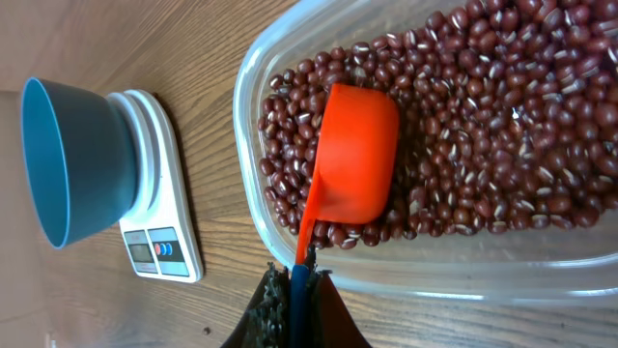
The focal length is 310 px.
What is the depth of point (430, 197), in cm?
13.7
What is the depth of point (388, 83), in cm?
14.0
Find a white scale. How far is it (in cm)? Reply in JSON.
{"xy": [155, 223], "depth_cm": 34.0}
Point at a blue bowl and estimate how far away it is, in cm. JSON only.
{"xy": [75, 135], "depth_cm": 26.0}
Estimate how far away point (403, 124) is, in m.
0.14
